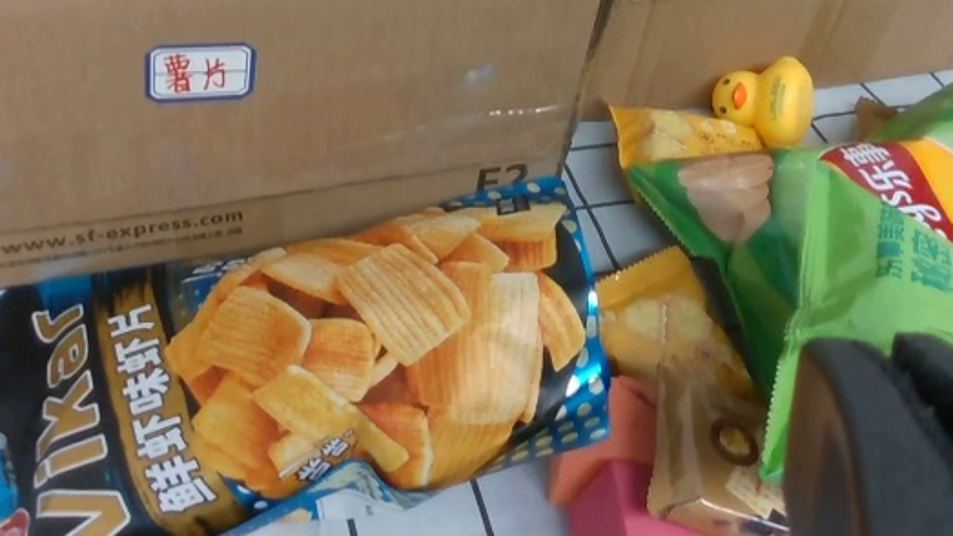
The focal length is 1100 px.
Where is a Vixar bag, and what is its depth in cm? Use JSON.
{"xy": [328, 378], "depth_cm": 36.9}
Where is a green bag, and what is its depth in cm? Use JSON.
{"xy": [893, 216], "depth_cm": 39.8}
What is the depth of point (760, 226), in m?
0.46
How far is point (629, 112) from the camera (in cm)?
55.7
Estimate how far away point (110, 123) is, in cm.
40.9
